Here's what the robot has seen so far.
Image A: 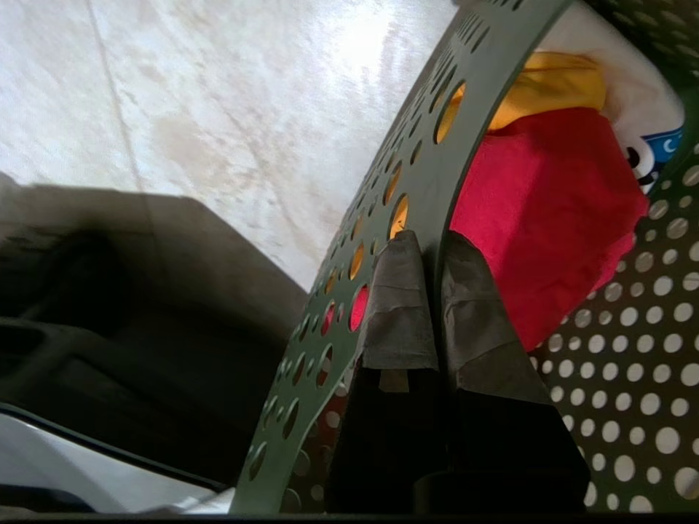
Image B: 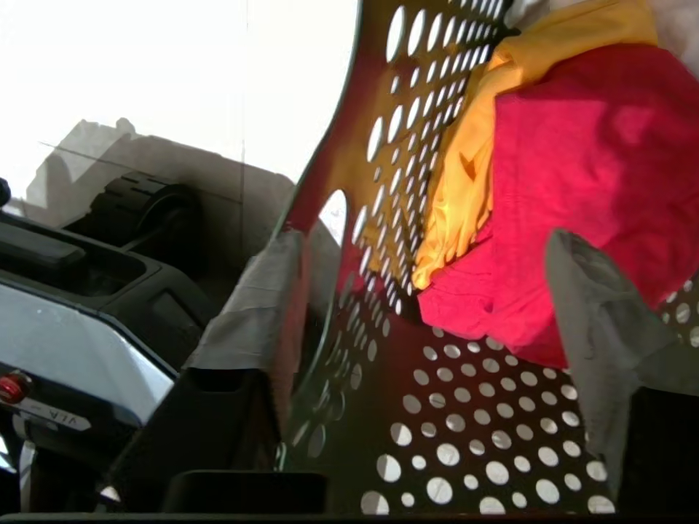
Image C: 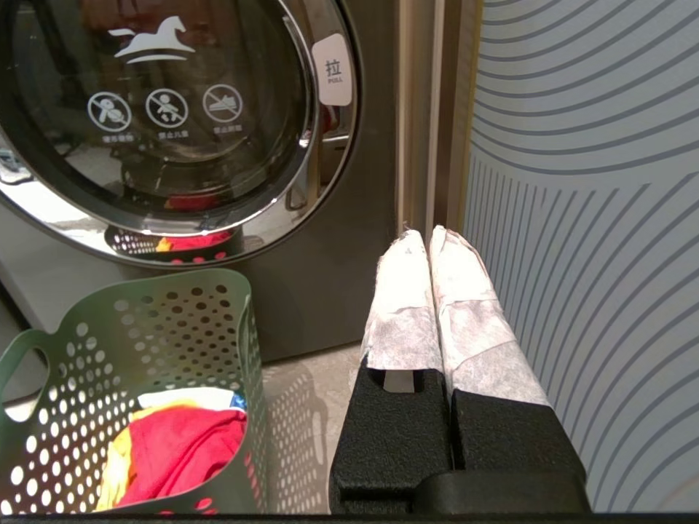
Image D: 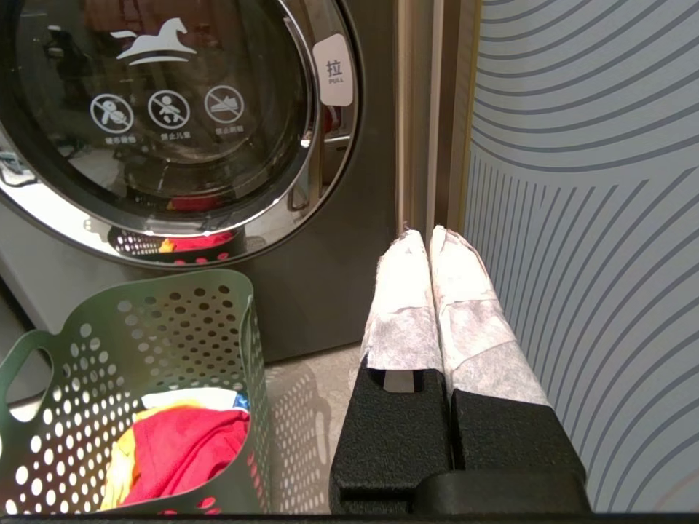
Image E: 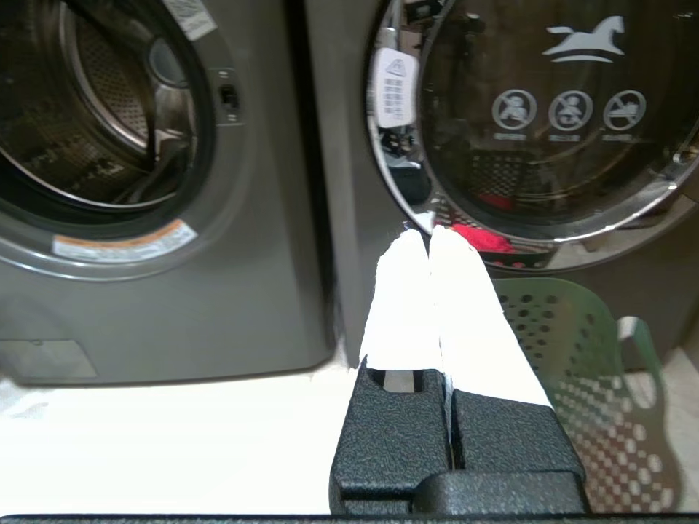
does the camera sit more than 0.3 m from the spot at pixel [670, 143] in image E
Yes.

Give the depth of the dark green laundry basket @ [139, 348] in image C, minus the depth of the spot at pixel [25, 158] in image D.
0.158 m.

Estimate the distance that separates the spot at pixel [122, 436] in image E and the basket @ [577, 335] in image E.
0.832 m.

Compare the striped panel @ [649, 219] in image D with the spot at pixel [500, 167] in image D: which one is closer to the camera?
The striped panel @ [649, 219] in image D.

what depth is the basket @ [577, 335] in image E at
0.713 m.

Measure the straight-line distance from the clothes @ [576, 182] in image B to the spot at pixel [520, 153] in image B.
0.044 m.

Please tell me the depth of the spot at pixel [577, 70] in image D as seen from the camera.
0.233 m.

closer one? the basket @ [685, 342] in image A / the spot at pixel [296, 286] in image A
The basket @ [685, 342] in image A.

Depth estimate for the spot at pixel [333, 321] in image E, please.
0.957 m.

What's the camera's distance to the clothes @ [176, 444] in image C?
0.738 m.

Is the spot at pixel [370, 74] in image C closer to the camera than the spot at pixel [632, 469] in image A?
No.

